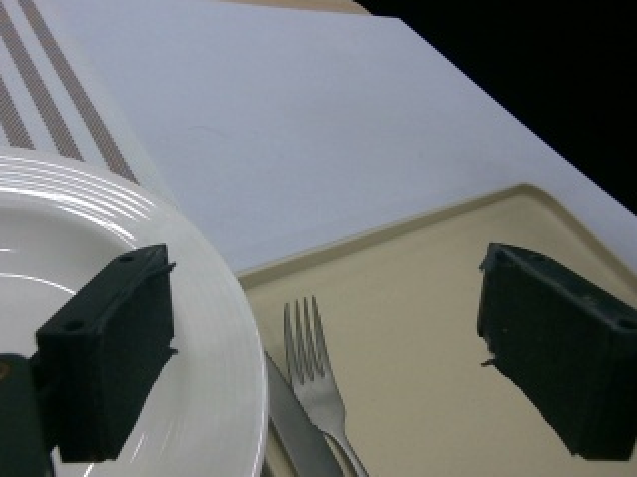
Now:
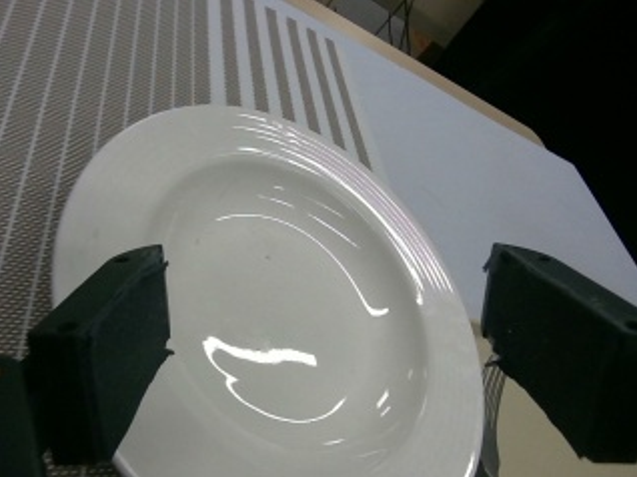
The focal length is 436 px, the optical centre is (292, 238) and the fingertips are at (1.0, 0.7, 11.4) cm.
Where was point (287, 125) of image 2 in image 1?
out of view
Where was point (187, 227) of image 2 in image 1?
out of view
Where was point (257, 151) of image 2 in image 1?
out of view
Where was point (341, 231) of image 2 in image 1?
[62, 255]
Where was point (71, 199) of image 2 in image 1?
out of view
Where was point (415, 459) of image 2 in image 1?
out of view
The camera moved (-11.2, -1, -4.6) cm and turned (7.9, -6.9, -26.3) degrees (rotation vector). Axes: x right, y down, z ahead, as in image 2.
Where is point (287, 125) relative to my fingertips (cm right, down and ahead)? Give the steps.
Match in image 1: out of view, so can't triangulate
Estimated depth ≈ 24.8 cm
Right of the camera = (x - centre x) × depth / focal length = (287 - 292) × 24.8 / 436 = -0.3 cm
Down from the camera = (y - centre y) × depth / focal length = (125 - 238) × 24.8 / 436 = -6.4 cm
From the fingertips = (right, down, depth) - fingertips = (-0.3, -6.4, 24.8) - (1.0, 0.7, 11.4) = (-1.3, -7.1, 13.4) cm
Between the fingers? no
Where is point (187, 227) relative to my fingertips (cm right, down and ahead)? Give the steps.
Match in image 1: out of view, so can't triangulate
Estimated depth ≈ 19.5 cm
Right of the camera = (x - centre x) × depth / focal length = (187 - 292) × 19.5 / 436 = -4.7 cm
Down from the camera = (y - centre y) × depth / focal length = (227 - 238) × 19.5 / 436 = -0.5 cm
From the fingertips = (right, down, depth) - fingertips = (-4.7, -0.5, 19.5) - (1.0, 0.7, 11.4) = (-5.7, -1.2, 8.1) cm
Between the fingers? no
